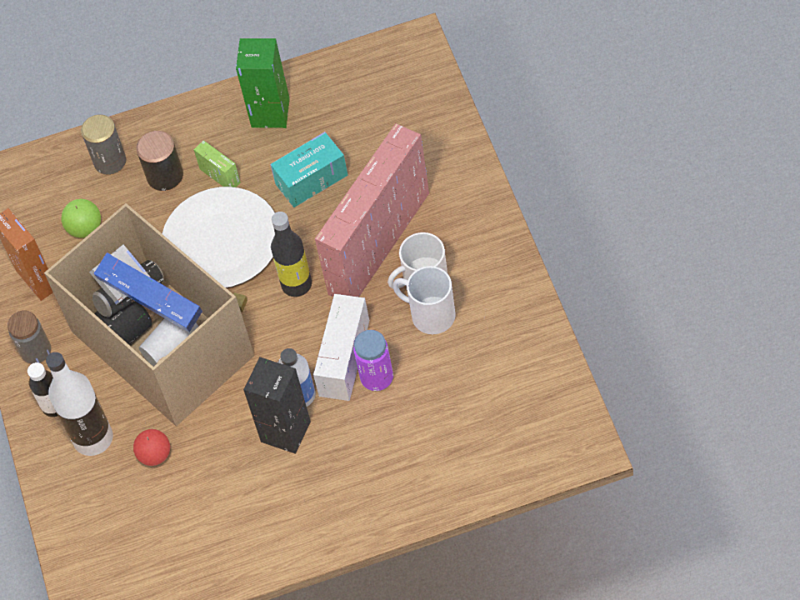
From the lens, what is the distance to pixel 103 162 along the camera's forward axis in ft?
13.252

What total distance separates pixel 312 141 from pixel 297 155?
0.044 metres

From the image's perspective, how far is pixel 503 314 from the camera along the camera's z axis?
3.839 metres

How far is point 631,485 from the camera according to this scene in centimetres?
436.0

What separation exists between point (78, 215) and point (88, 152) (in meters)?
0.205

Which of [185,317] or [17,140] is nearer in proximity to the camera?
[185,317]

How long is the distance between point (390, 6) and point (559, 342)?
1534 millimetres

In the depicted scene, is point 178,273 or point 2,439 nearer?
point 178,273

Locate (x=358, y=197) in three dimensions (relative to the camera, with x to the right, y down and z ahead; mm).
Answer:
(-76, -189, 3757)

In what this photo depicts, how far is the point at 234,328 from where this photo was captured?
3721mm

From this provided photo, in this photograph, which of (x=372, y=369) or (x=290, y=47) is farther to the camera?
(x=290, y=47)

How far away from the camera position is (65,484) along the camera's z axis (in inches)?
147.33

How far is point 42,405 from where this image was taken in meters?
3.777

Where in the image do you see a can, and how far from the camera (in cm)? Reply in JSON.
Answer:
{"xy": [159, 160], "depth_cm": 395.6}

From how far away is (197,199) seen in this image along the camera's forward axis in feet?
13.151

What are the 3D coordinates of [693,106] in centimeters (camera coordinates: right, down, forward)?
(69.3, -45.7, 483.5)

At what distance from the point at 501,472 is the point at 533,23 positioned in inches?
65.13

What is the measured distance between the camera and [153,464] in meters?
3.717
